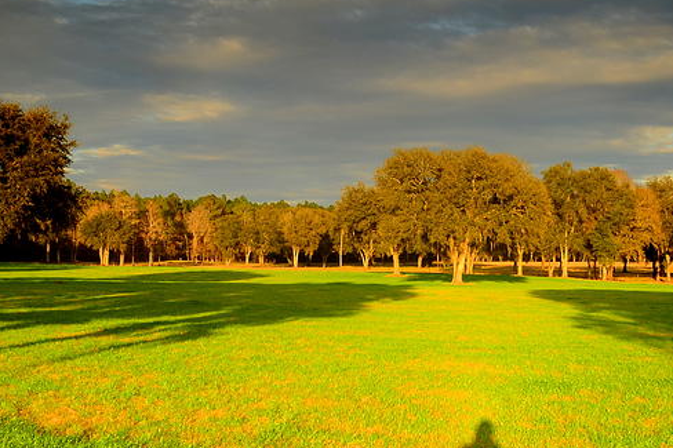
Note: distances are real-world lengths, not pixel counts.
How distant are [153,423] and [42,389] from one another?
132 inches

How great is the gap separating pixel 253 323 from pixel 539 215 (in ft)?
142

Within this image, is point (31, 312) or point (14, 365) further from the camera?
point (31, 312)

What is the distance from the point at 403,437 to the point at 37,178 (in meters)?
40.0

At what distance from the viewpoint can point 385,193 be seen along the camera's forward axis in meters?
64.2

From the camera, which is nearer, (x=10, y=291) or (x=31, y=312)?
(x=31, y=312)

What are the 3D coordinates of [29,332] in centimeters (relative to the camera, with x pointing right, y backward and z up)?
(-973, -1866, -350)

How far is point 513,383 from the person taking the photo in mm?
13426

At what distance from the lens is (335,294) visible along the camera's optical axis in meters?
44.1

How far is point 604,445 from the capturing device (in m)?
8.83

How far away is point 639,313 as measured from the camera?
3194 centimetres

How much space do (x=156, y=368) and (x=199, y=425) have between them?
4813 millimetres

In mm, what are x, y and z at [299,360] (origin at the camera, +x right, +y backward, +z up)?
(-970, -15689, -3706)

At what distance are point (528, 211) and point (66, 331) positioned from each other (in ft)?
163

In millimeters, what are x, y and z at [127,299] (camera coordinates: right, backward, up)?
(-11852, -33425, -4384)

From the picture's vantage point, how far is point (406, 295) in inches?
1744

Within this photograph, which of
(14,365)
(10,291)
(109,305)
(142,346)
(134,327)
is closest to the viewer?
(14,365)

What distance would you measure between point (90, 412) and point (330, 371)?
20.0ft

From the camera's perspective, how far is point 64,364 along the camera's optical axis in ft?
45.1

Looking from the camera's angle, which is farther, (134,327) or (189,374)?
(134,327)

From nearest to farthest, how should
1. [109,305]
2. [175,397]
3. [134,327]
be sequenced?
[175,397] < [134,327] < [109,305]

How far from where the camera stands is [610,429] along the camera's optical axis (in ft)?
31.9

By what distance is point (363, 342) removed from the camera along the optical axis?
19.5 metres
